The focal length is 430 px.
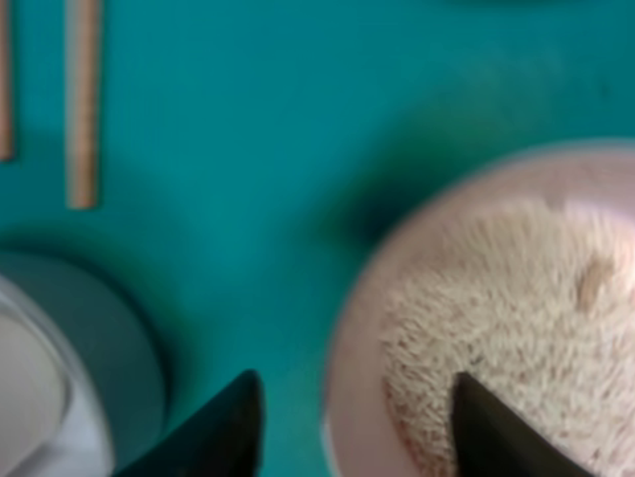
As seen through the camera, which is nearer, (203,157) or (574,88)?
(574,88)

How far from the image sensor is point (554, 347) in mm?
128

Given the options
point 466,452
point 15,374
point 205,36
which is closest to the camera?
point 466,452

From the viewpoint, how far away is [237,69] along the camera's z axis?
0.485ft

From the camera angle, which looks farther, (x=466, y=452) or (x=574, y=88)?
(x=574, y=88)

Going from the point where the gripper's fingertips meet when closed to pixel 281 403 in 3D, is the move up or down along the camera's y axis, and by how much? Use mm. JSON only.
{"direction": "down", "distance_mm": 27}

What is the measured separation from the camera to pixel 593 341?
12.4 centimetres

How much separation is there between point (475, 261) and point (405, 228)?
2.5cm

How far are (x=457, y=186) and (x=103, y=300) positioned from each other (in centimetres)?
12.8

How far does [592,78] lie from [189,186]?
5.42 inches

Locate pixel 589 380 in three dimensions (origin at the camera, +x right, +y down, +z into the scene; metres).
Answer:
(0.085, 0.044, 0.126)

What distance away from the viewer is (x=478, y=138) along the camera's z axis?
0.135 metres

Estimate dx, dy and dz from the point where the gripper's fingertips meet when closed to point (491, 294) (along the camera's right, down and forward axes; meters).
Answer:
(0.047, -0.017, 0.037)

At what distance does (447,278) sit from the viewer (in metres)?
0.134

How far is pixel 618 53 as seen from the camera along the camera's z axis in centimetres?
12.2

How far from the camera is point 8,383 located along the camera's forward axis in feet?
0.595

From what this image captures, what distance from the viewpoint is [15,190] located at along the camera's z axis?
0.173 meters

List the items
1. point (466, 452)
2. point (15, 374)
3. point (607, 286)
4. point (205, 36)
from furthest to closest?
point (15, 374) → point (205, 36) → point (607, 286) → point (466, 452)

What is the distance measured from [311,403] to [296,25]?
132 millimetres

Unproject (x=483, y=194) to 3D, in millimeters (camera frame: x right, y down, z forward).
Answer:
(51, -14, 128)

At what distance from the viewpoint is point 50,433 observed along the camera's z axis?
0.182 meters

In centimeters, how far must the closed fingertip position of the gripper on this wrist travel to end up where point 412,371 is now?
5.1

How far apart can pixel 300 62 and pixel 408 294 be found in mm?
84

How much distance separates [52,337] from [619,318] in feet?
0.532

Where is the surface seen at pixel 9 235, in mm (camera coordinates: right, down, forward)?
(-118, -1, 176)

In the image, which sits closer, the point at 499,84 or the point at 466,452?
the point at 466,452

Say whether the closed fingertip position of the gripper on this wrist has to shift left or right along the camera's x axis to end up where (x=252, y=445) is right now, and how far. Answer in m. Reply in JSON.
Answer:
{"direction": "left", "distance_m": 0.021}
